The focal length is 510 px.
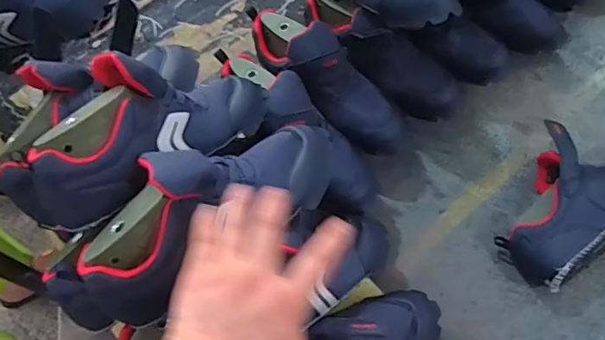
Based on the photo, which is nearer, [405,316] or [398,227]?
[405,316]

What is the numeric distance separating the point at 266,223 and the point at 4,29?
0.64m

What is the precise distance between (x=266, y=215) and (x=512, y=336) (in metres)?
0.40

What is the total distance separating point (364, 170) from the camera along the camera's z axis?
2.030 feet

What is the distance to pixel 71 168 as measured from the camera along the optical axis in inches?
17.77

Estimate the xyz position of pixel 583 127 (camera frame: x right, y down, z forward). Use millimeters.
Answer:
(424, -64, 751)

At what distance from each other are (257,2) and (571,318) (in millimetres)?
647

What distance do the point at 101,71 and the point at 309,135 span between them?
210 mm

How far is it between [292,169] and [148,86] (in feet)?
0.53

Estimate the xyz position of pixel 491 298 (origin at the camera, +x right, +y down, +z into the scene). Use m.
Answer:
(0.235, 0.160, 0.624)

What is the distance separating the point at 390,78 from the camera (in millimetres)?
678

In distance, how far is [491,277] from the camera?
63.9 cm

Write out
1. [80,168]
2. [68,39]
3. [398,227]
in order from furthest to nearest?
1. [68,39]
2. [398,227]
3. [80,168]

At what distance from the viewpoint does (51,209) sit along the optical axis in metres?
0.47

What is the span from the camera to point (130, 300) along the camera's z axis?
45.5 centimetres

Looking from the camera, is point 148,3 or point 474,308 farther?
point 148,3

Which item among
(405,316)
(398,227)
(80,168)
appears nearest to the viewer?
(80,168)

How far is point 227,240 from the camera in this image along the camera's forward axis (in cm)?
36.2

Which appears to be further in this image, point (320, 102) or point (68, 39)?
point (68, 39)

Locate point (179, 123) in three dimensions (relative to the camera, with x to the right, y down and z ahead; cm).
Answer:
(-12.3, -4.7, 51.3)

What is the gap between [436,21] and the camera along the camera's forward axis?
576 millimetres

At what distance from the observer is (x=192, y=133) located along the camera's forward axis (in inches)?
20.47

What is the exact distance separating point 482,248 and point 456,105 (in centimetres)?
20.1
